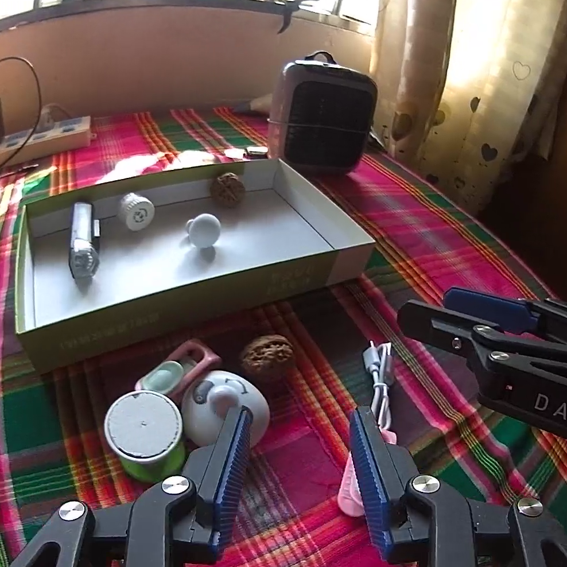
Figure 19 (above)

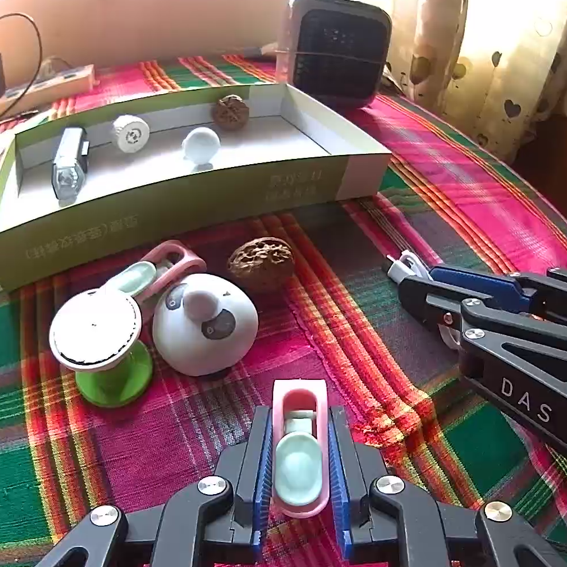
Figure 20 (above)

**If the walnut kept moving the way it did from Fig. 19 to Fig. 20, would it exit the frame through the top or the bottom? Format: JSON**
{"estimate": "the top"}

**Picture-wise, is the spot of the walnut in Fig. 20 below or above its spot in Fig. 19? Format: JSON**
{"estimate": "above"}

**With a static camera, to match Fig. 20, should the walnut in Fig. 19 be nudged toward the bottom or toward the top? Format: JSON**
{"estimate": "toward the top"}

